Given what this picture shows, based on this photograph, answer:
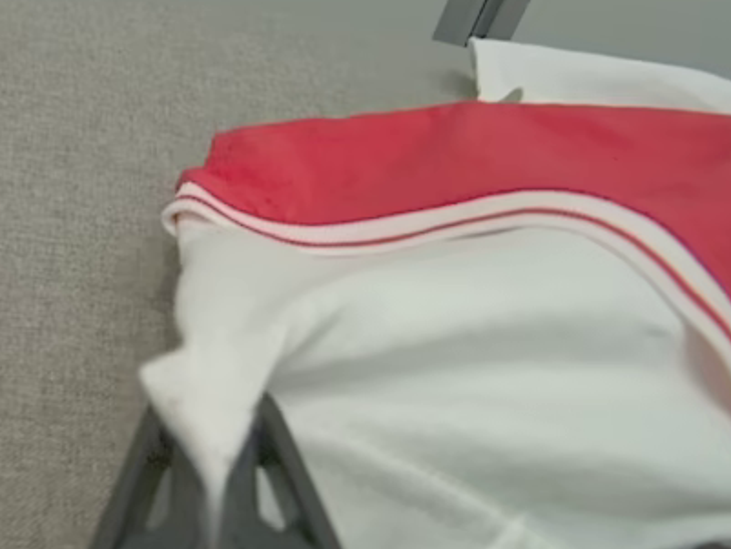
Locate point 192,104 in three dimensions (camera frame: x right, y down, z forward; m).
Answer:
(-0.053, -0.052, 0.275)

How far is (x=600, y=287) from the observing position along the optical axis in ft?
0.50

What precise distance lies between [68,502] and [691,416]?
0.11m

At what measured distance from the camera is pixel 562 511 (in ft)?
0.47

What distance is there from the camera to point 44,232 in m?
0.20

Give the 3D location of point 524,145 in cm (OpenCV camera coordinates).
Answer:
(3.7, -3.1, 22.3)

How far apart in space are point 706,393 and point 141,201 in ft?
0.45

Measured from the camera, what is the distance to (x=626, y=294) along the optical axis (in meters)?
0.16

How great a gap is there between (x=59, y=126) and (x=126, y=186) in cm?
3.3

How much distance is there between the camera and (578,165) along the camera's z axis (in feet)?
0.73

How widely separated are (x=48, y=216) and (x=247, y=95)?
99 mm

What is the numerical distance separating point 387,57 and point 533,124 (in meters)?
0.13

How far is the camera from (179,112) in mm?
269

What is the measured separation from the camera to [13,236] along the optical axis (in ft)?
0.66

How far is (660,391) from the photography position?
0.16 m

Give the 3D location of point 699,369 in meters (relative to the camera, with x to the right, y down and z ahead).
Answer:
(0.056, 0.016, 0.163)

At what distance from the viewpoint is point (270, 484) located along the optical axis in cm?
9.2
